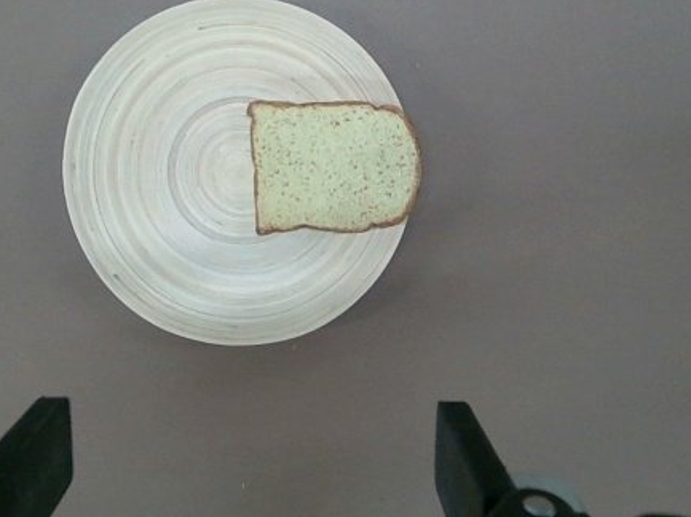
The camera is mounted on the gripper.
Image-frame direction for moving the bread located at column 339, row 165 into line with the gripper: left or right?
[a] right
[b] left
b
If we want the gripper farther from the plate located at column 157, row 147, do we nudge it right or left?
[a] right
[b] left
a
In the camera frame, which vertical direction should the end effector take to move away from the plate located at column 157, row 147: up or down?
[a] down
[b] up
a
